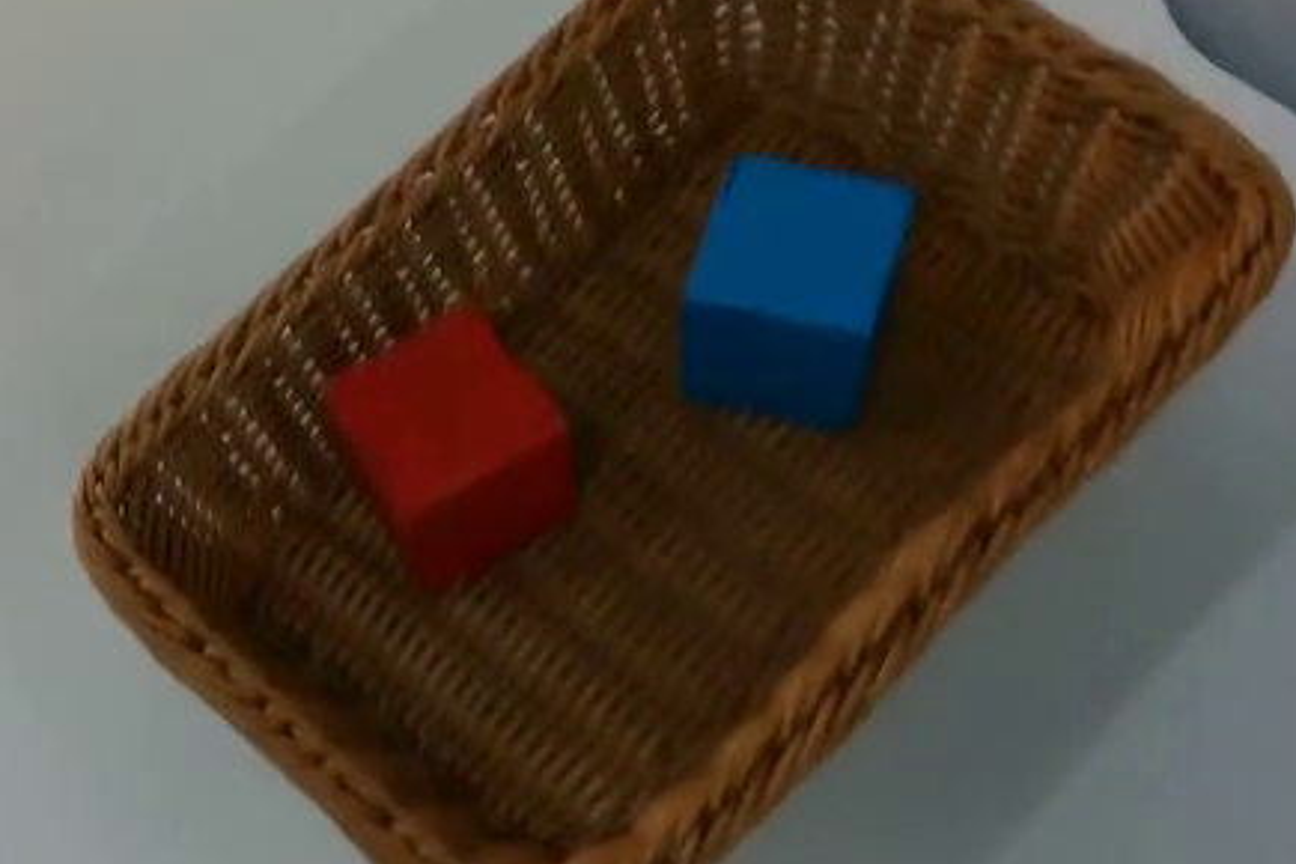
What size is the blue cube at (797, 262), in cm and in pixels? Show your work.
Real size: about 6.6 cm
Edge pixels: (760, 411), (820, 171)
Apparent size = sqrt((820 - 760)^2 + (411 - 171)^2) = 247 px
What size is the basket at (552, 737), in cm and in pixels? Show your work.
Real size: about 29.1 cm
Edge pixels: (289, 772), (1047, 14)
Apparent size = sqrt((1047 - 289)^2 + (772 - 14)^2) = 1072 px
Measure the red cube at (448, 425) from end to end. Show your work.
Real size: about 6.4 cm
Edge pixels: (402, 342), (515, 545)
Apparent size = sqrt((515 - 402)^2 + (545 - 342)^2) = 232 px
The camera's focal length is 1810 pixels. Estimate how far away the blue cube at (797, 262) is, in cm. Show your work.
Depth = focal length * real size / apparent size = 1810 * 6.6 / 247 = 48.4 cm
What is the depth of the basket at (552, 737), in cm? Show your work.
Depth = focal length * real size / apparent size = 1810 * 29.1 / 1072 = 49.1 cm
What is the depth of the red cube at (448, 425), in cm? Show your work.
Depth = focal length * real size / apparent size = 1810 * 6.4 / 232 = 49.9 cm
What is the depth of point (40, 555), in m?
0.546
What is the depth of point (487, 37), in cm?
60.2
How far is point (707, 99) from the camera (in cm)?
55.4
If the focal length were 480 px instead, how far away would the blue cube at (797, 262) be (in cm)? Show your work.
Depth = focal length * real size / apparent size = 480 * 6.6 / 247 = 12.8 cm
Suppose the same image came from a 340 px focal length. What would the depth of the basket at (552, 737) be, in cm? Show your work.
Depth = focal length * real size / apparent size = 340 * 29.1 / 1072 = 9.2 cm
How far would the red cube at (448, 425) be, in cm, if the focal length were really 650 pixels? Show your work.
Depth = focal length * real size / apparent size = 650 * 6.4 / 232 = 17.9 cm
